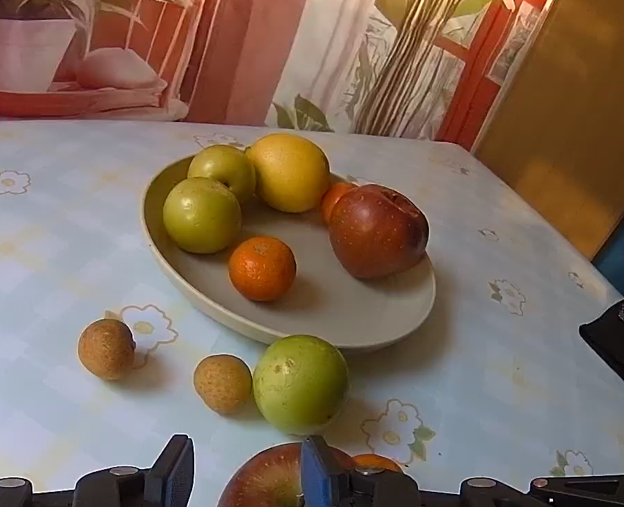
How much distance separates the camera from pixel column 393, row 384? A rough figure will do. 29 centimeters or so.
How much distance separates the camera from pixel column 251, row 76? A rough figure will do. 60 centimeters or so.
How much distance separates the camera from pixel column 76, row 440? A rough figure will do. 19 centimeters or so.
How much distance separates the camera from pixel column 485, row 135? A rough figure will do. 83 centimeters or so.
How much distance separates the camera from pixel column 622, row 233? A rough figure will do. 83 centimeters or so.
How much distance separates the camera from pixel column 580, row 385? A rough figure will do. 36 centimeters or so.
